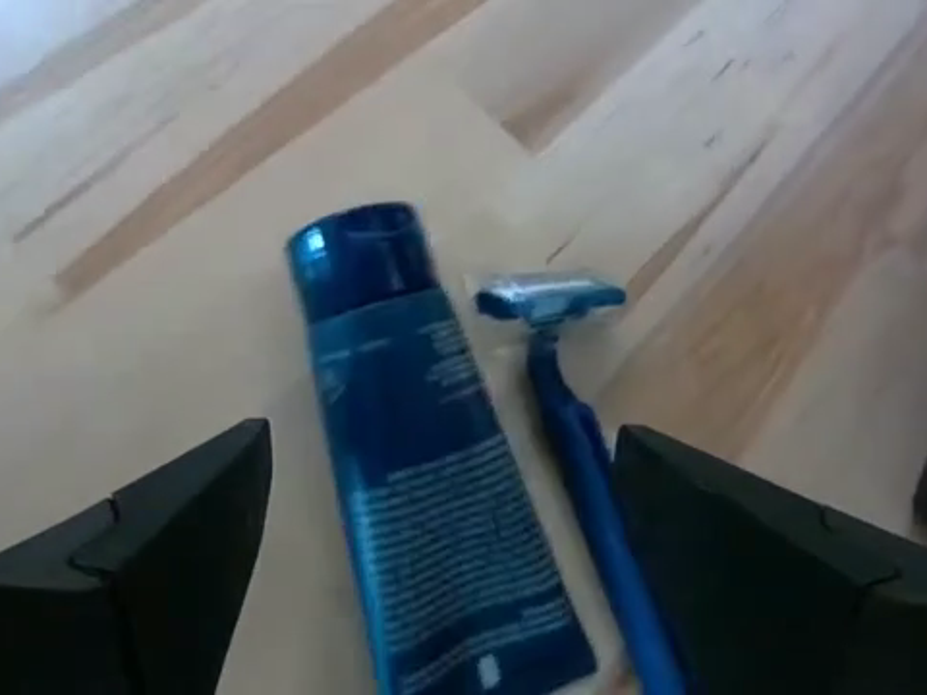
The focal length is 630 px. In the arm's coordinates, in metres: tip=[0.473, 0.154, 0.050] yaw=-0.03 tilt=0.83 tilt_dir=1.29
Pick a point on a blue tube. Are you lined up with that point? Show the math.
Blue tube: at (421, 483)
Where the gripper would land if lowered straight down: (439, 466)
Offset right in the image ≈ -0.002 m
Offset up in the image ≈ -0.002 m
Image right, in the arm's axes = (cos(yaw), sin(yaw)) = (cos(-0.03), sin(-0.03)) = (1.000, -0.030)
Image up, in the arm's axes = (-sin(yaw), cos(yaw)) = (0.030, 1.000)
Move = offset right × image right + offset up × image up = -0.002 × (1.000, -0.030) + (-0.002) × (0.030, 1.000) = (-0.002, -0.002) m
Goal = tip + move = (0.473, 0.154) + (-0.002, -0.002) = (0.471, 0.152) m
Distance to move = √((-0.002)² + (-0.002)²) = 0.003 m
Lined up (within 0.02 m)? 0.003 < 0.02, so yes
